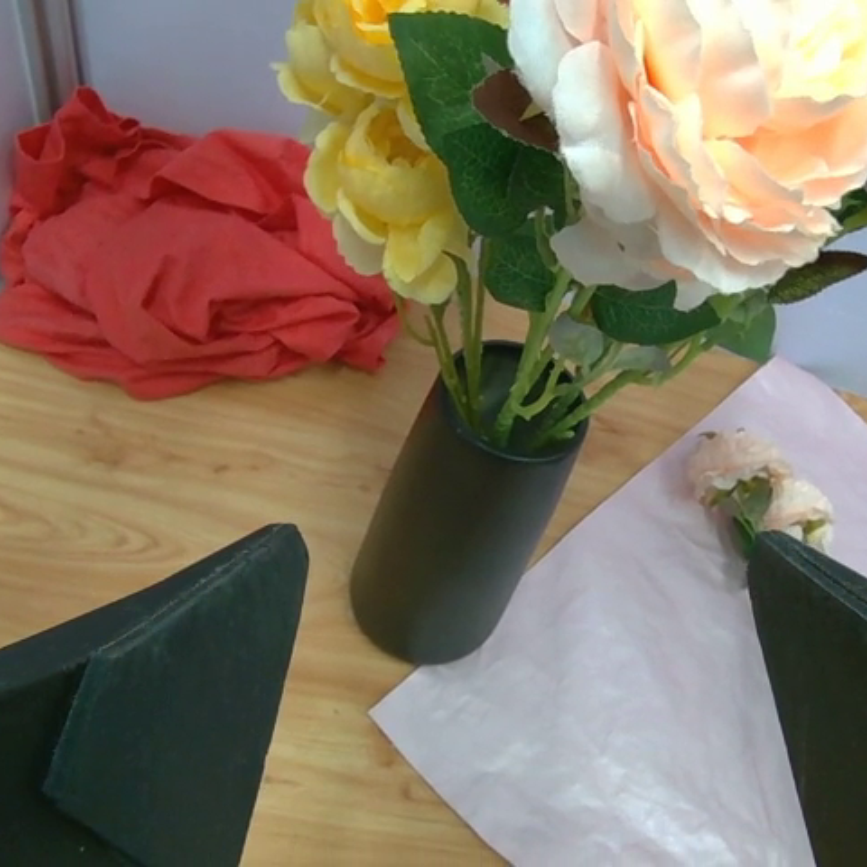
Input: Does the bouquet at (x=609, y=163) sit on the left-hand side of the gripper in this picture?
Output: No
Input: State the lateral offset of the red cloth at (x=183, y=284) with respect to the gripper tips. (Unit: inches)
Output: 8.9 inches to the left
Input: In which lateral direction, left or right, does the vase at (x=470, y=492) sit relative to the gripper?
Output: Left
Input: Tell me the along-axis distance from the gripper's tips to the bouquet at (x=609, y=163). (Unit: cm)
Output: 3.7 centimetres
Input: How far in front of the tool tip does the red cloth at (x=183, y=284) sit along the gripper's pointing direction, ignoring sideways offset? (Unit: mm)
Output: 312 millimetres
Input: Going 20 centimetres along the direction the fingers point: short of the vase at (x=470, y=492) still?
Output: No
